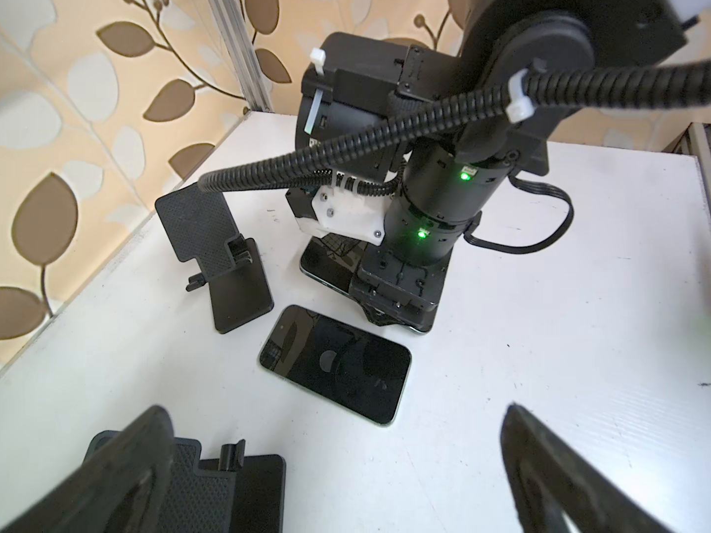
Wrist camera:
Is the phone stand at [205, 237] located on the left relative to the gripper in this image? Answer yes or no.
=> yes
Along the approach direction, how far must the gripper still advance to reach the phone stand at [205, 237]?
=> Around 256 millimeters to go.
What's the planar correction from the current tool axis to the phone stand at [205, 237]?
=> Shift 137 millimeters to the left and 73 millimeters down.
